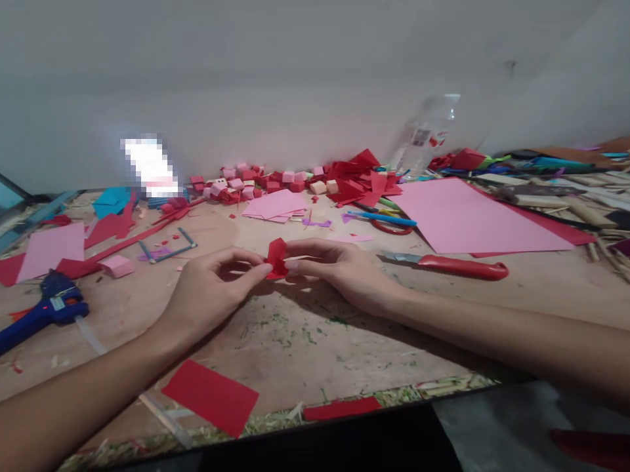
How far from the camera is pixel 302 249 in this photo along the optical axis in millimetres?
264

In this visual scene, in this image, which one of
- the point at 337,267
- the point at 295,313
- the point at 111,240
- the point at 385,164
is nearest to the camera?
the point at 337,267

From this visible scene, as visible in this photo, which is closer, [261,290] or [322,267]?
[322,267]

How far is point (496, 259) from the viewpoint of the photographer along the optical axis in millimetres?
383

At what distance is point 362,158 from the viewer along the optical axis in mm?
557

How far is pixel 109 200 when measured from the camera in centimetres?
39.1

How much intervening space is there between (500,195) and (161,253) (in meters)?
0.72

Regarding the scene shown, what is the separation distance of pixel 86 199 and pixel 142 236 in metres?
0.28

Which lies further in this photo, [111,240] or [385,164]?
[385,164]

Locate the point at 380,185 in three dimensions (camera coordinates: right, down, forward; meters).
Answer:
(0.151, -0.161, 0.533)

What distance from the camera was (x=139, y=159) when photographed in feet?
1.43

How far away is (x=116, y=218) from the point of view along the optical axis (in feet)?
1.19

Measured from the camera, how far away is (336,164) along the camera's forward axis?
0.54 meters

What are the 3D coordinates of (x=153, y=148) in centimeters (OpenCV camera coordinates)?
(-39.0, -28.5, 43.9)

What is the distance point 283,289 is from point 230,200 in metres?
0.30

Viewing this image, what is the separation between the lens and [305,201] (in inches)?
18.63

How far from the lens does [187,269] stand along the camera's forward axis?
0.19 meters

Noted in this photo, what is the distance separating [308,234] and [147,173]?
44.9 centimetres

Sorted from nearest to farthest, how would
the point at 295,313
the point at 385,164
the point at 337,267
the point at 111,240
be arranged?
1. the point at 337,267
2. the point at 295,313
3. the point at 111,240
4. the point at 385,164

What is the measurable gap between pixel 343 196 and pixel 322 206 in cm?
6.7

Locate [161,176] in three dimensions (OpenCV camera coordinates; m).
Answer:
(-0.374, -0.196, 0.446)

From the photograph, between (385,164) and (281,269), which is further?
(385,164)

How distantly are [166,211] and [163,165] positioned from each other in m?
0.17
